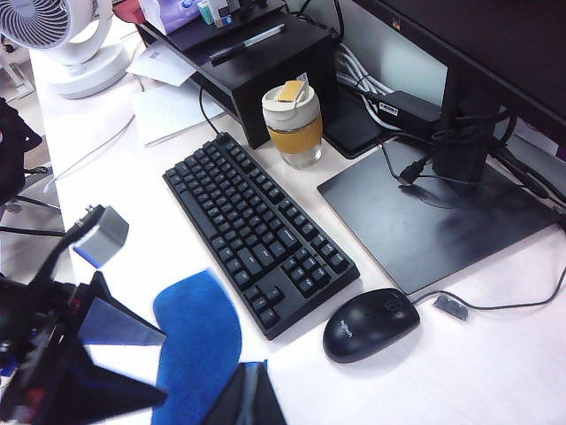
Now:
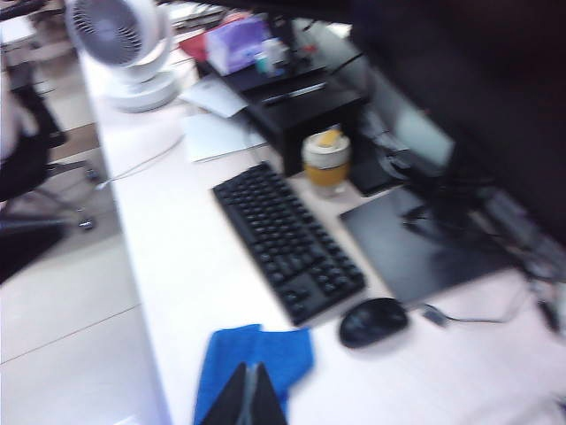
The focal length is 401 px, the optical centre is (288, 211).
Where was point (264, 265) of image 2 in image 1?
[226, 263]
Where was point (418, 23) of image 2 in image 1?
out of view
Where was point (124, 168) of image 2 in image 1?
[67, 164]
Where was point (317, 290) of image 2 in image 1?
[293, 290]
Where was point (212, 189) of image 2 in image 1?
[165, 175]
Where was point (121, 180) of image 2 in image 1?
[64, 178]
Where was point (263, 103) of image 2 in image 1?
[211, 59]
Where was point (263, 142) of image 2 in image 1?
[223, 109]
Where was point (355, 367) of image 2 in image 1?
[349, 390]
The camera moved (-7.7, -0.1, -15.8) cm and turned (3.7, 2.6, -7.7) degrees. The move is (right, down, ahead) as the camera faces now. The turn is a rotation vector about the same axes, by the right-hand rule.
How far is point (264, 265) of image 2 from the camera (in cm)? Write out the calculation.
Match in image 1: (226, 263)
Lens distortion: small
Corrected for the turn = (226, 263) rotated by (-3.7, -2.6, 7.7) degrees = (198, 280)
Shift in x = 198 - 264 = -66 px
Pixels from centre = 198 - 288 = -90 px
Depth = (focal length × move right - pixels from centre × move ahead) / shift = (401 × (-7.7) - (-90) × (-15.8)) / (-66) = (-3087.7 - 1422) / (-66) = -4509.7 / (-66) = 68.3 cm
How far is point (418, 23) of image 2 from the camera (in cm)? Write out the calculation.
Match in image 1: out of view, so can't triangulate
Depth by eye ≈ 51.0 cm
